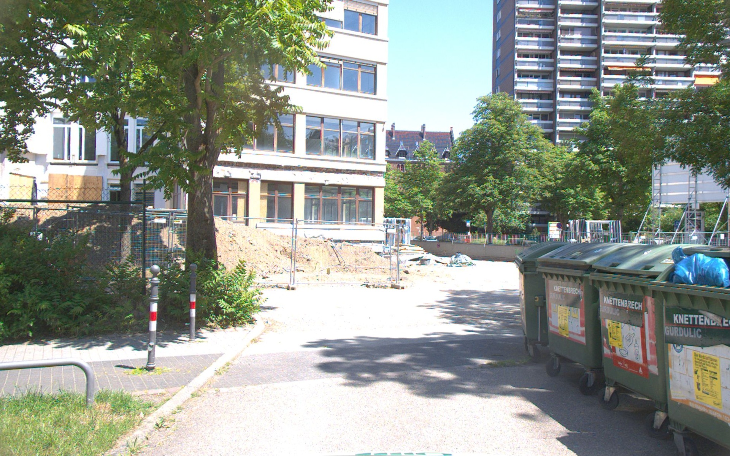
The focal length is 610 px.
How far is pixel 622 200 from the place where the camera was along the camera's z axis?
3950 centimetres

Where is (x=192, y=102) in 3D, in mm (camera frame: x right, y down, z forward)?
(-3058, -1997, 10523)

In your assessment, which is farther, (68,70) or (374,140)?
(374,140)

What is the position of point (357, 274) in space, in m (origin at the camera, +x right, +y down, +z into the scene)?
(-0.53, 1.85, 23.49)

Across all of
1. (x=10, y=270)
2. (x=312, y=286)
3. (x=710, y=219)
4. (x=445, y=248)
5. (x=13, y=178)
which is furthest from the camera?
(x=710, y=219)

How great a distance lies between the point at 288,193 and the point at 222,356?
3197 cm

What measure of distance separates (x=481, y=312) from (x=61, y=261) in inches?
313

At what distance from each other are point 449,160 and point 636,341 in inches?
1969

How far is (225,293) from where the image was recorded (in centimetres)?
995

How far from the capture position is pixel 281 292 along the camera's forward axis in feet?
54.5

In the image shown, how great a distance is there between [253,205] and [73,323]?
2904 centimetres

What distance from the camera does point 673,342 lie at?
169 inches

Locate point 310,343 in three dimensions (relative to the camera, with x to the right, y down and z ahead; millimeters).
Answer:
(-824, 1534, 8307)

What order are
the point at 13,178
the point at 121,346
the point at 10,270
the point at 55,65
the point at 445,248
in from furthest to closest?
the point at 445,248 > the point at 13,178 > the point at 55,65 > the point at 10,270 > the point at 121,346

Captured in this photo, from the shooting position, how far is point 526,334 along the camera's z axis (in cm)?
877

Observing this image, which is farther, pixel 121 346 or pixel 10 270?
pixel 10 270

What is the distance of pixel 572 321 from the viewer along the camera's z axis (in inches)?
256

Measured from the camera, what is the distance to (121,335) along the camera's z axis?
8.37 m

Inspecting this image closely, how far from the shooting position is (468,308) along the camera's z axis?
13.6 metres

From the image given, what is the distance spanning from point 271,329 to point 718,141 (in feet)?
37.8

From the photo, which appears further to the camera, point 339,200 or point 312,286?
point 339,200

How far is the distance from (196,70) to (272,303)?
5.19 meters

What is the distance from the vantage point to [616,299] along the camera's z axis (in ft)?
17.6
